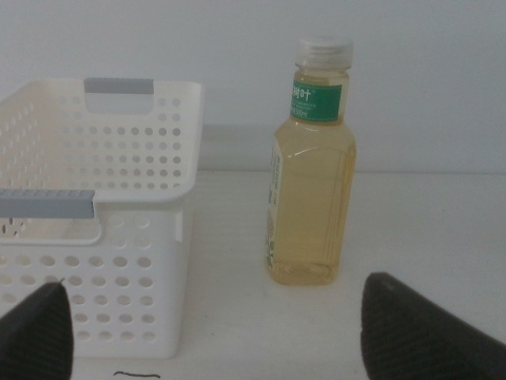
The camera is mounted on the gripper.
What's the z-distance of the bottle from the camera? In millimeters, please. A rough figure will do. Answer: 345 mm
Ignore everything else; how wide is the bottle? In millimeters, please. A rough figure will do. Answer: 61 mm
